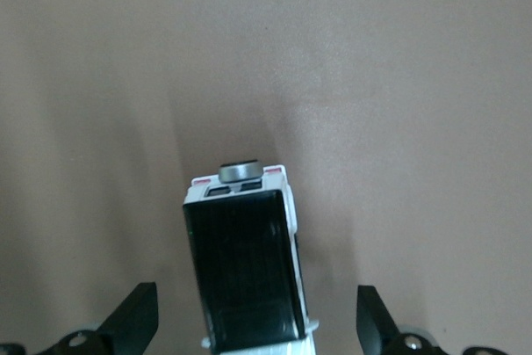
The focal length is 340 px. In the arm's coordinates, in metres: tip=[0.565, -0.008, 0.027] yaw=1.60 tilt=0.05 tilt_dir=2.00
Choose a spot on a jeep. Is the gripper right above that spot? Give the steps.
Jeep: pixel (248, 260)
Going straight down, the gripper lands at: (260, 293)
Gap right in the image ≈ -0.004 m
Gap up in the image ≈ 0.026 m
Image right, in the arm's axes = (cos(yaw), sin(yaw)) = (cos(1.60), sin(1.60)) = (-0.029, 1.000)
Image up, in the arm's axes = (-sin(yaw), cos(yaw)) = (-1.000, -0.029)
Move = gap right × image right + gap up × image up = -0.004 × (-0.029, 1.000) + 0.026 × (-1.000, -0.029) = (-0.026, -0.005) m
Goal = tip + move = (0.565, -0.008) + (-0.026, -0.005) = (0.539, -0.013) m
Length of the move = √((-0.026)² + (-0.005)²) = 0.026 m
Lined up (within 0.02 m)? 0.026 ≥ 0.02, so no
